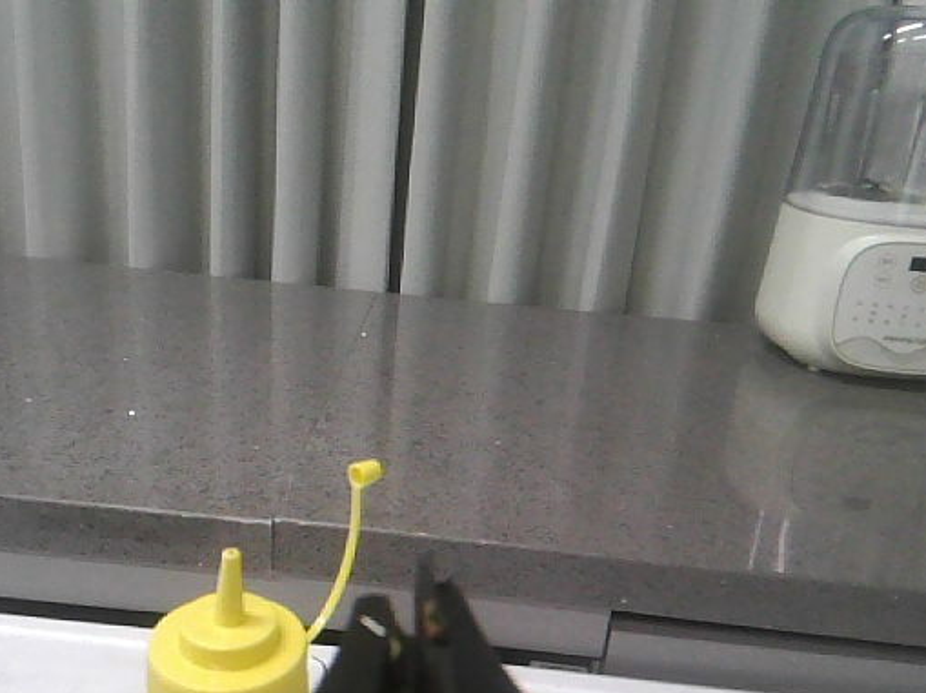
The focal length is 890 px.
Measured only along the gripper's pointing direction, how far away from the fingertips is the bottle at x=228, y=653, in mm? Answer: 178 mm
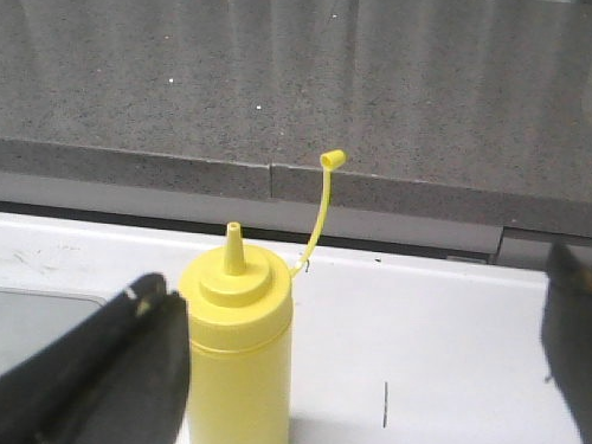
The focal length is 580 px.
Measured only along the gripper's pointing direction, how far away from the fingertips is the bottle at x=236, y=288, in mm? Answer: 151 mm
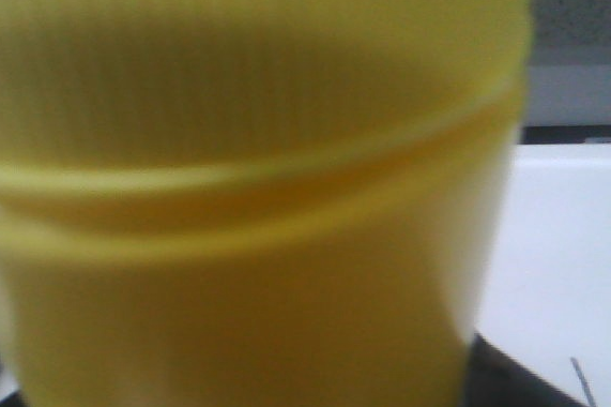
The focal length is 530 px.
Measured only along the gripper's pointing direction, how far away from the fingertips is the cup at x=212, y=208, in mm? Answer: 66 mm
